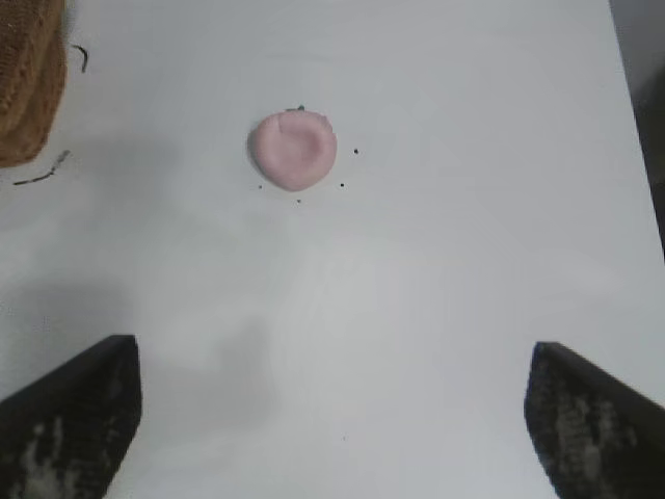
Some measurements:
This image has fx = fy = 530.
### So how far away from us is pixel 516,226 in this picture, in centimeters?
roughly 40.2 centimeters

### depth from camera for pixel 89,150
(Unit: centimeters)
roughly 42.2 centimeters

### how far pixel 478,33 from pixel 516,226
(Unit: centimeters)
roughly 19.7 centimeters

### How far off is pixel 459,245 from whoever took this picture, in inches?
roughly 15.5 inches

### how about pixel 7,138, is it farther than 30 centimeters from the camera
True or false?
true

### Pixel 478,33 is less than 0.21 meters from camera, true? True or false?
false

